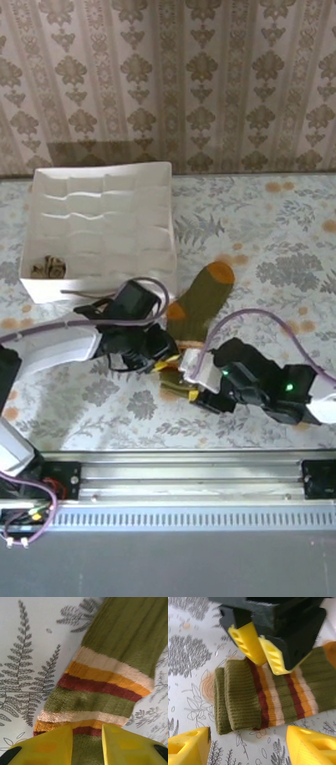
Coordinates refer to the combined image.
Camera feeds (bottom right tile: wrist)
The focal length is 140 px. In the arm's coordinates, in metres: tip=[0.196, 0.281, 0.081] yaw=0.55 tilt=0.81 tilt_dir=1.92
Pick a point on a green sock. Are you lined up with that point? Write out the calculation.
Green sock: at (281, 691)
Spot straight below the gripper: (238, 732)
Offset right in the picture: about 0.054 m
Offset up in the picture: about 0.046 m
Picture right, in the arm's axes = (cos(yaw), sin(yaw)) = (cos(0.55), sin(0.55)) = (0.853, 0.523)
Picture up, in the arm's axes = (-sin(yaw), cos(yaw)) = (-0.523, 0.853)
Move = offset right * picture right + offset up * picture up = 0.054 * (0.853, 0.523) + 0.046 * (-0.523, 0.853) = (0.022, 0.067) m
Target = tip + move = (0.196, 0.281) + (0.022, 0.067) = (0.218, 0.348) m
Distance to move = sqrt(0.022^2 + 0.067^2) = 0.071 m
Lined up (within 0.02 m)? 0.071 >= 0.02, so no
